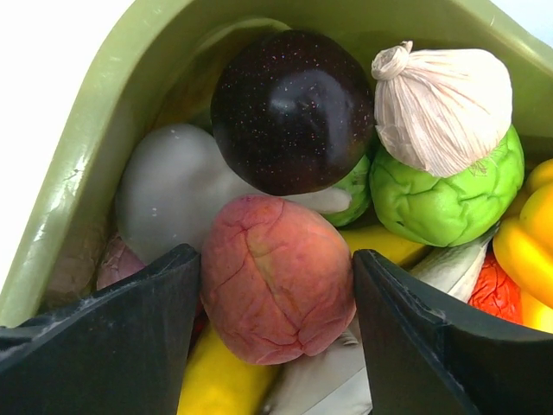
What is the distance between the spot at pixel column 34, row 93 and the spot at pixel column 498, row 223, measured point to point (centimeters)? 26.7
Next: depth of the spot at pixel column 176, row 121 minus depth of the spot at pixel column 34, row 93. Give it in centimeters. -7.0
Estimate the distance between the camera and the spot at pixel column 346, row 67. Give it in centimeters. 12.8
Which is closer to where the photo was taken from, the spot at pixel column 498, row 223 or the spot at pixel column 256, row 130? spot at pixel column 256, row 130
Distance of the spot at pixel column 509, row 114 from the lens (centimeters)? 11.8
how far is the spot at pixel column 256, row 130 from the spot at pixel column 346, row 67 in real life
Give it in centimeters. 3.8
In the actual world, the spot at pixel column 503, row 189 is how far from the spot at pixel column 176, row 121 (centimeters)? 14.2
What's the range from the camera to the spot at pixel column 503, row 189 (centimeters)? 15.8
